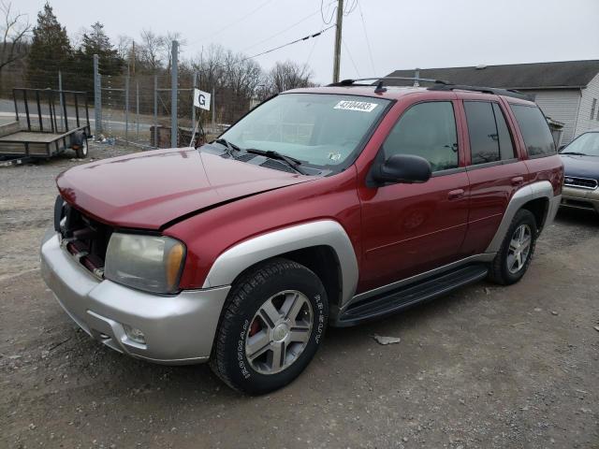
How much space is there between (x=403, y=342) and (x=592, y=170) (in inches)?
239

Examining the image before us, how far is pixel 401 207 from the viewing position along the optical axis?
319 centimetres

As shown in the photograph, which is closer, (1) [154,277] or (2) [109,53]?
(1) [154,277]

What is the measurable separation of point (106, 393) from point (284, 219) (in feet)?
4.76

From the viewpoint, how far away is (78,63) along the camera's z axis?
57.9ft

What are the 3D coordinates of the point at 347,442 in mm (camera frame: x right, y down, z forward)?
(253, 1148, 2482)

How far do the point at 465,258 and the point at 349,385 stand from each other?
176 centimetres

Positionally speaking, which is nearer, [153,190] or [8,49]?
[153,190]

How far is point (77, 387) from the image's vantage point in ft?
9.05

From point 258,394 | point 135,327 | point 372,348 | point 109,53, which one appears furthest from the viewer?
point 109,53

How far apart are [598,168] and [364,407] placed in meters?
7.06

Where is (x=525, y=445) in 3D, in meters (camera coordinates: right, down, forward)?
(1.22, 1.20, 2.56)

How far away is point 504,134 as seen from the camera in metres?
4.27

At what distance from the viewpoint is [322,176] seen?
291 cm

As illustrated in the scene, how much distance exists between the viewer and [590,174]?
771 centimetres

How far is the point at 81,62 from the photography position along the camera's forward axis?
17.5 meters

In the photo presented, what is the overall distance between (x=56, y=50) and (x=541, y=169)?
2493 centimetres

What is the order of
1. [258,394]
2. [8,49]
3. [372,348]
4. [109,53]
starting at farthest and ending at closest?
[8,49]
[109,53]
[372,348]
[258,394]

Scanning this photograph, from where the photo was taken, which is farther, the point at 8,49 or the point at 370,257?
the point at 8,49

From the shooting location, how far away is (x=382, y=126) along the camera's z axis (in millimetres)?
3188

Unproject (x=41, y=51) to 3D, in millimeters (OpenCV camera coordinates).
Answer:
(-13128, -8792, 24062)

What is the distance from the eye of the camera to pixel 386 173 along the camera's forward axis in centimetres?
300

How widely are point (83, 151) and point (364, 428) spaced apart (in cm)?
1201
